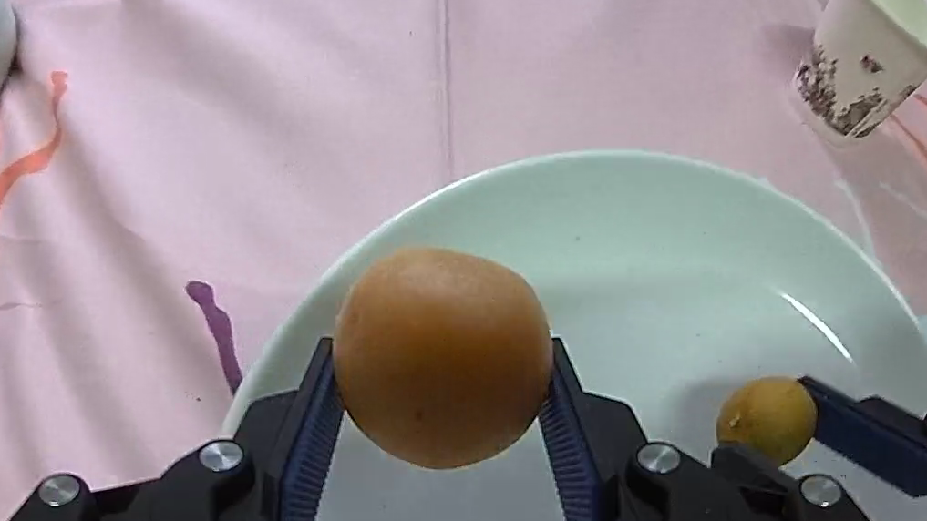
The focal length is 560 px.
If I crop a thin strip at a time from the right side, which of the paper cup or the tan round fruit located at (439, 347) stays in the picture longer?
the tan round fruit
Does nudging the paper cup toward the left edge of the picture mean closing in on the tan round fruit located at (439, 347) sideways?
yes
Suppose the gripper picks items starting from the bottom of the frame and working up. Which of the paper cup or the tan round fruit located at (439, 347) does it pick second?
the paper cup
